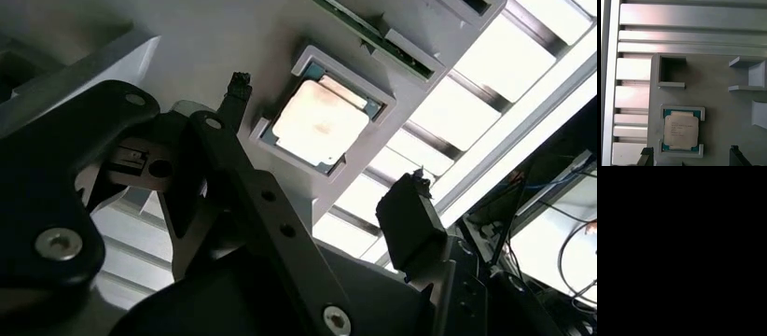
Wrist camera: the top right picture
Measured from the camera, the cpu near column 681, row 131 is 0.20 m away.
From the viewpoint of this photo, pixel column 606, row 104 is 0.23 m away.
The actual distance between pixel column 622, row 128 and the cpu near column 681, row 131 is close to 0.09 m.
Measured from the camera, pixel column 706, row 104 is 0.22 m away.
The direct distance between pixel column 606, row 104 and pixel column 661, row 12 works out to 0.15 m.
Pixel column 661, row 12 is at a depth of 0.24 m.
